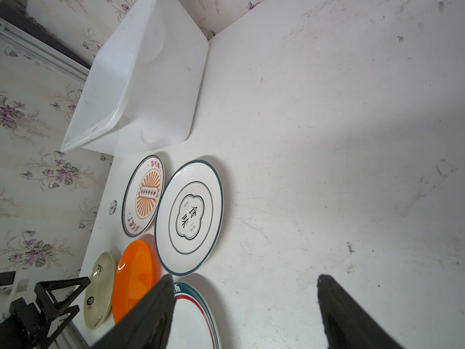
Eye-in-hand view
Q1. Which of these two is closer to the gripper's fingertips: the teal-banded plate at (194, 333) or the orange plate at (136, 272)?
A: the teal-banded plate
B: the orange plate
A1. A: the teal-banded plate

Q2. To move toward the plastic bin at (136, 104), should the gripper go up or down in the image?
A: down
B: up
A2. B: up

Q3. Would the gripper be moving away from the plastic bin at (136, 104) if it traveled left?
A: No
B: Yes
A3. A: No

